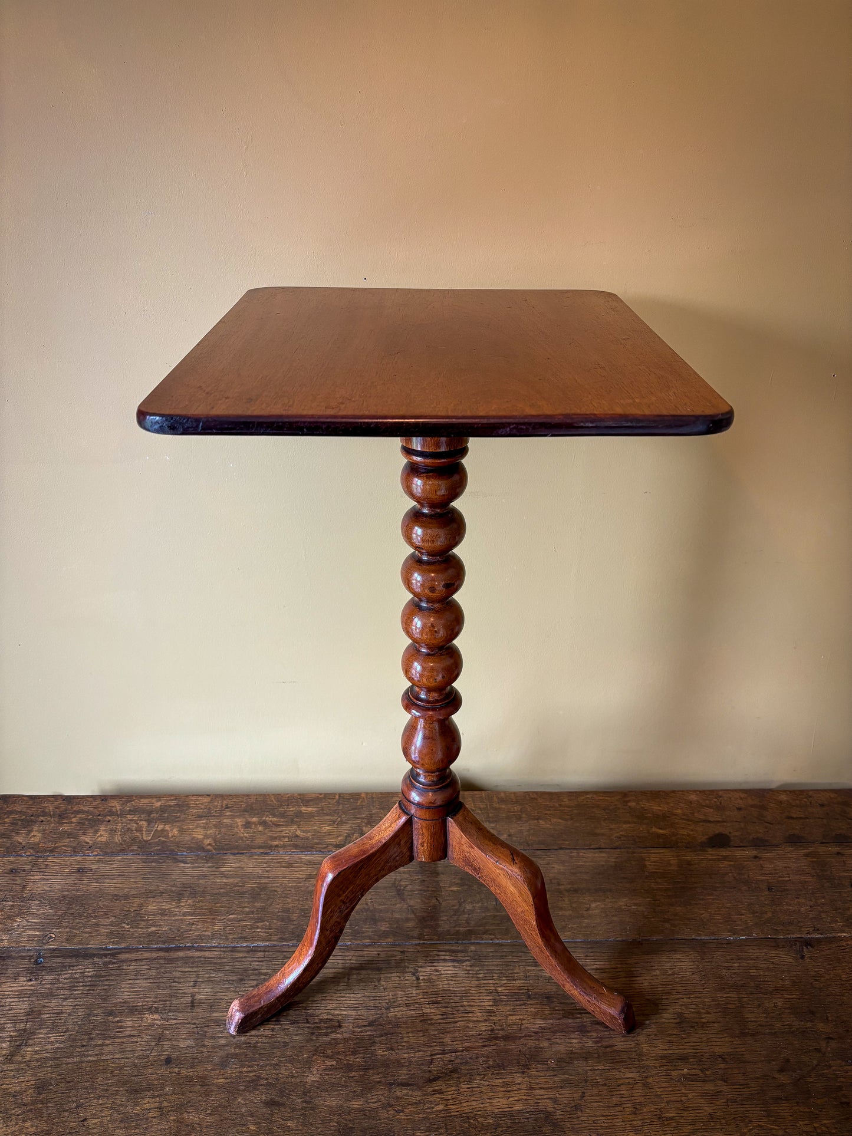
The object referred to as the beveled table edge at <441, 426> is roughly 1.7 ft long.
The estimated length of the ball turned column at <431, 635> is 1.5 ft.
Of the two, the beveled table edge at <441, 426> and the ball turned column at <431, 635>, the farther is the ball turned column.
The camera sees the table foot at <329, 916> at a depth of 4.8 ft.
